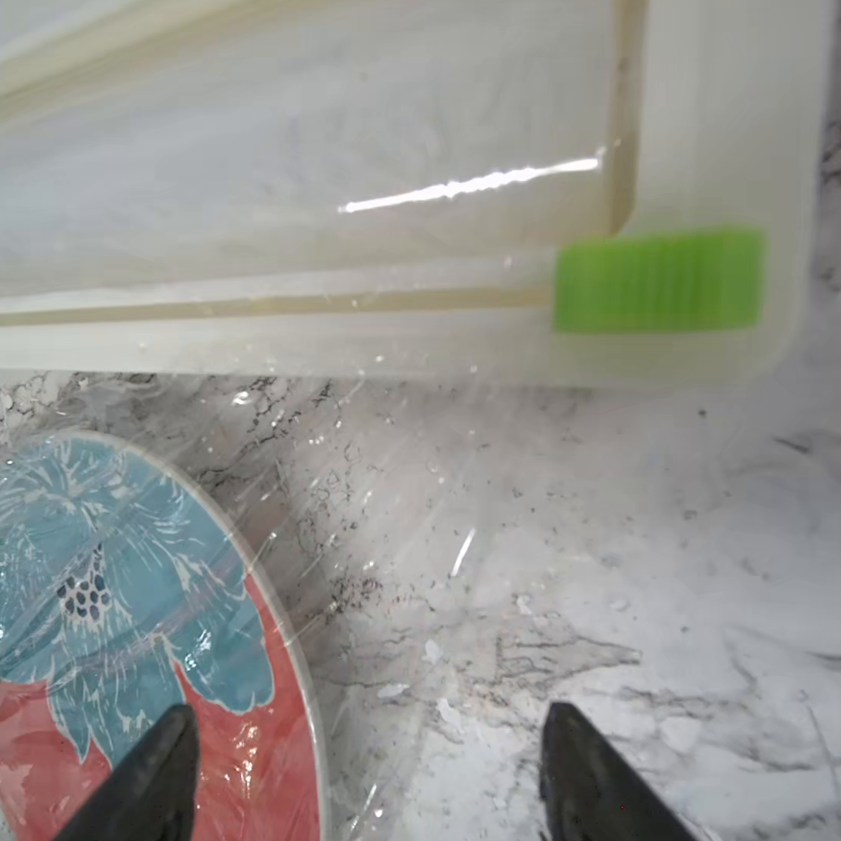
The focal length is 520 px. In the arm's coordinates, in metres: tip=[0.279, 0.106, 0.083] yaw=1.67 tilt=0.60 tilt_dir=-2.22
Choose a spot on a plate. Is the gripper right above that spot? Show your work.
Plate: at (116, 608)
Where the gripper would land: (467, 597)
Gap right in the picture: about -0.148 m
Gap up in the picture: about -0.025 m
Picture right, in the arm's axes = (cos(yaw), sin(yaw)) = (cos(1.67), sin(1.67)) = (-0.099, 0.995)
Picture up, in the arm's axes = (-sin(yaw), cos(yaw)) = (-0.995, -0.099)
Move = gap right * picture right + gap up * picture up = -0.148 * (-0.099, 0.995) + (-0.025) * (-0.995, -0.099) = (0.040, -0.145) m
New position = tip + move = (0.279, 0.106) + (0.040, -0.145) = (0.319, -0.039) m
Distance to move = sqrt(0.040^2 + (-0.145)^2) = 0.150 m
Lined up (within 0.02 m)? 0.150 >= 0.02, so no
